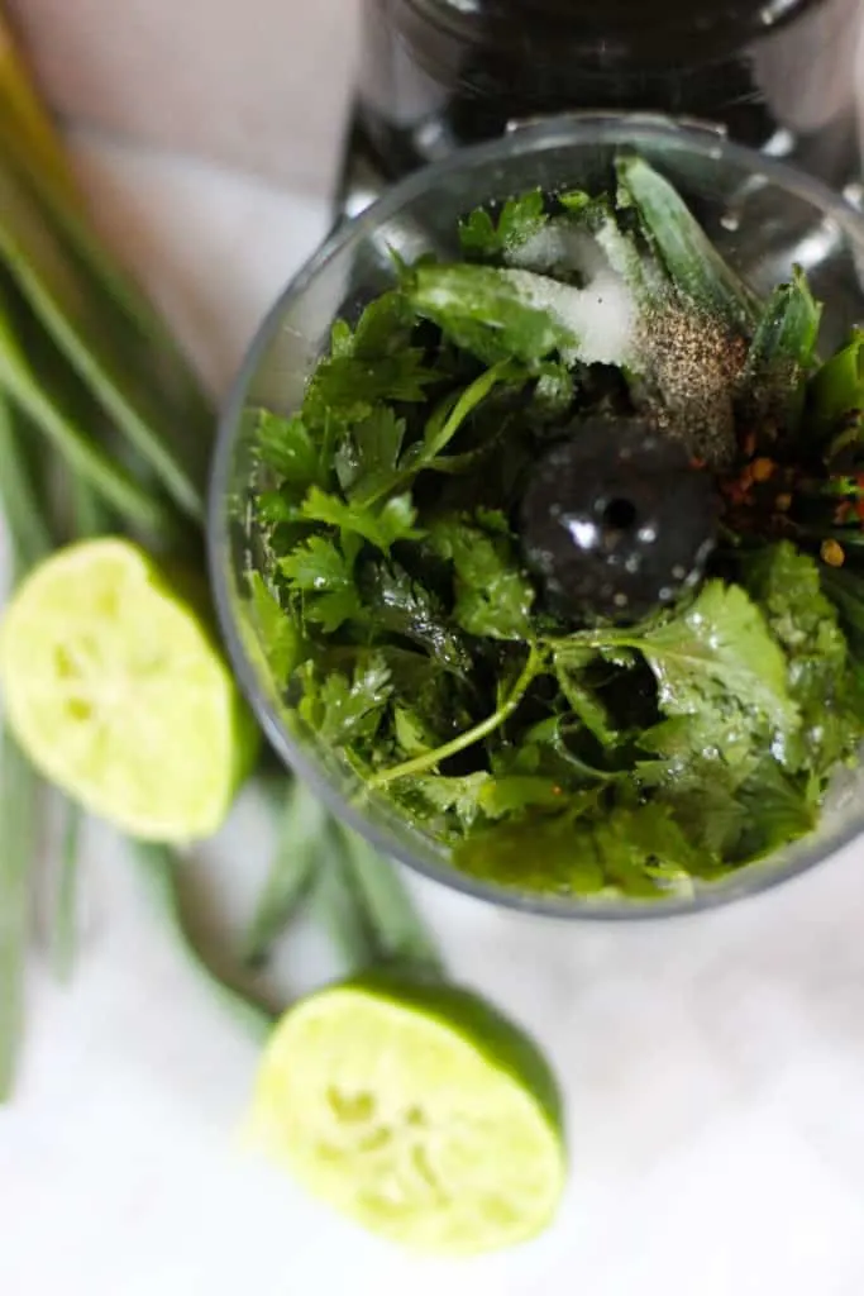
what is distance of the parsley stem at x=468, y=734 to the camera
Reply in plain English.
I'd estimate 31.0 centimeters.
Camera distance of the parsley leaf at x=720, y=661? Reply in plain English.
The camera is 30.1 centimeters from the parsley leaf at x=720, y=661.
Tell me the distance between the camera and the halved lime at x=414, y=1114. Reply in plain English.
It's 39.1 centimeters away.
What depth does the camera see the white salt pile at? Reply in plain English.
About 31.4 centimeters.
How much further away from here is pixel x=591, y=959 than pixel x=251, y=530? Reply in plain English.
Looks like 7.2 centimeters.
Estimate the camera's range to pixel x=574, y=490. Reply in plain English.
Roughly 29.2 centimeters from the viewpoint.
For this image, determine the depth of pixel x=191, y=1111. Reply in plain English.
Maybe 41.7 centimeters.
